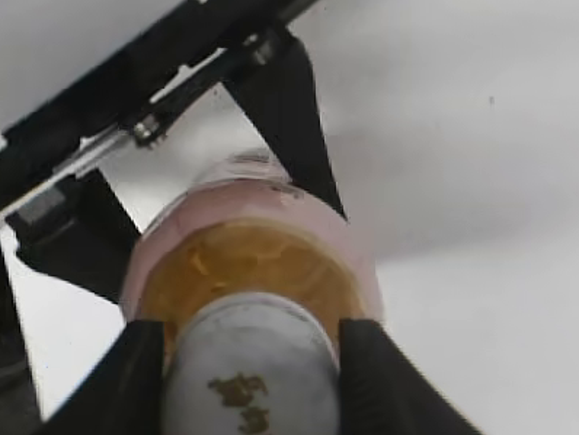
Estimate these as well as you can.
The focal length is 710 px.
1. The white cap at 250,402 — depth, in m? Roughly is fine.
0.11
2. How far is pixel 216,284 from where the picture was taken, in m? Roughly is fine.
0.14
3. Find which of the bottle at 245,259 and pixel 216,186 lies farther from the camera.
pixel 216,186
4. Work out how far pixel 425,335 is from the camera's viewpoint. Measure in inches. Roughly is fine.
13
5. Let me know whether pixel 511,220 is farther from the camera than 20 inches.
No.
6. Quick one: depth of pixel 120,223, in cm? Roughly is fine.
21
